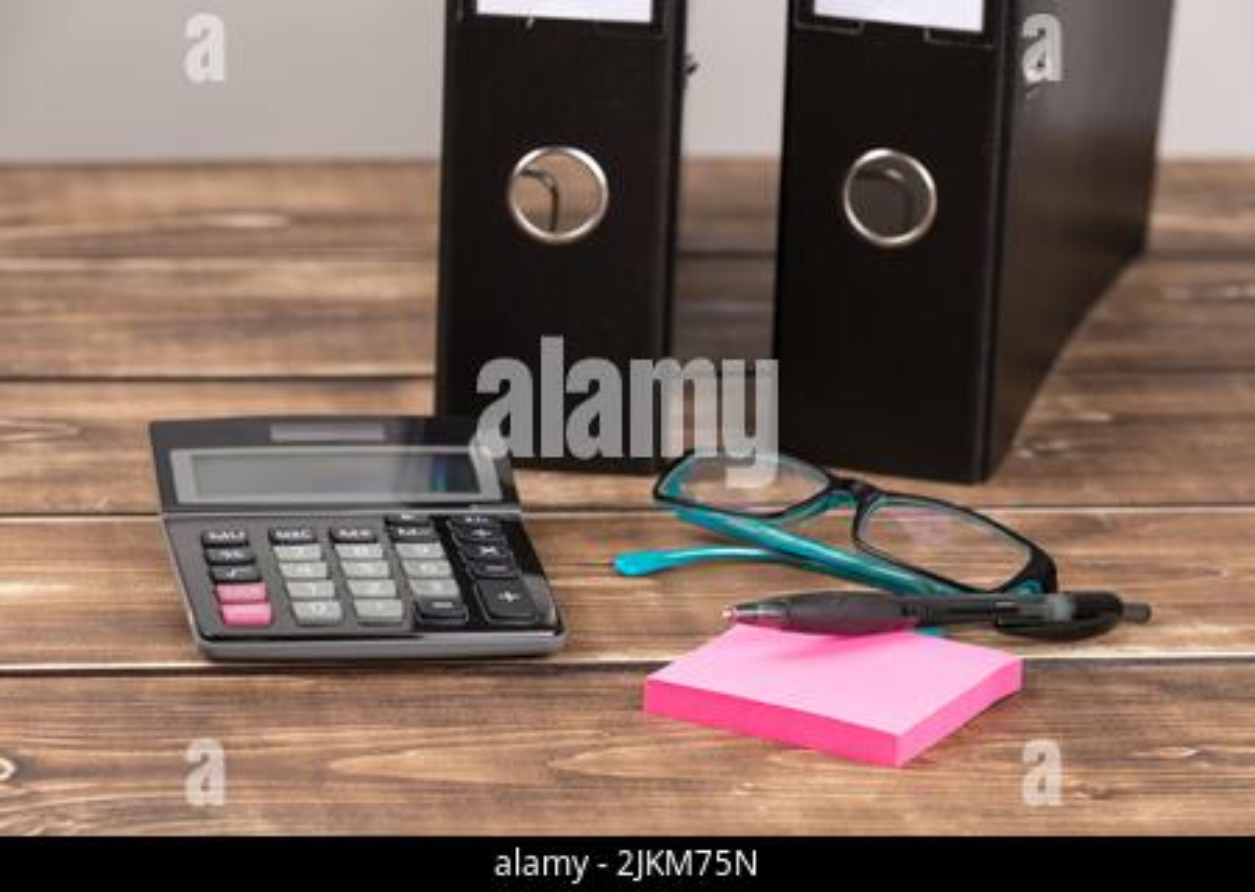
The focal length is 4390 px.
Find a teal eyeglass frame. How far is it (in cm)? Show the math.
Location: (815, 553)
Edge pixels: (620, 558), (1055, 570)
Apparent size = sqrt((1055 - 620)**2 + (570 - 558)**2) = 435 px
True size ~ 13.4 cm
Depth = focal length * true size / apparent size = 4390 * 13.4 / 435 = 135.2 cm
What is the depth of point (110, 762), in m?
1.195
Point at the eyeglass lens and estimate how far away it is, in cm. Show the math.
Location: (746, 483)
Edge pixels: (665, 483), (826, 486)
Apparent size = sqrt((826 - 665)**2 + (486 - 483)**2) = 161 px
True size ~ 5.2 cm
Depth = focal length * true size / apparent size = 4390 * 5.2 / 161 = 141.8 cm
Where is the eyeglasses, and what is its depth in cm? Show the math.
Location: (874, 531)
Edge pixels: (656, 497), (1058, 575)
Apparent size = sqrt((1058 - 656)**2 + (575 - 497)**2) = 409 px
True size ~ 12.7 cm
Depth = focal length * true size / apparent size = 4390 * 12.7 / 409 = 136.3 cm
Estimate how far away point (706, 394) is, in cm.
150.9
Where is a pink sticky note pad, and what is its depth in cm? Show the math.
Location: (835, 689)
Edge pixels: (645, 689), (1016, 692)
Apparent size = sqrt((1016 - 645)**2 + (692 - 689)**2) = 371 px
True size ~ 10.4 cm
Depth = focal length * true size / apparent size = 4390 * 10.4 / 371 = 123.1 cm
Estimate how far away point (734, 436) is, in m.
1.463
